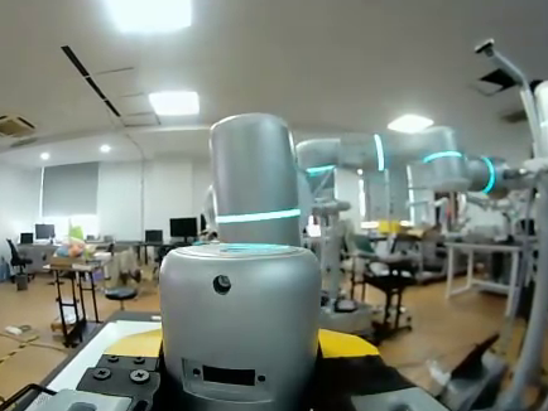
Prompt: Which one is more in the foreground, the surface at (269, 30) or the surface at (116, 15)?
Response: surface at (116, 15)

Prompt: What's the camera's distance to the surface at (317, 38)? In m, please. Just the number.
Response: 2.05

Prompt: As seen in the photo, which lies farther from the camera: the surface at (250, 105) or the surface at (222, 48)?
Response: surface at (250, 105)

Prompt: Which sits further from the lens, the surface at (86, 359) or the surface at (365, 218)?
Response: surface at (365, 218)

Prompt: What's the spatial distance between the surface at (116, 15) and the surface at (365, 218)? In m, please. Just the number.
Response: 4.87

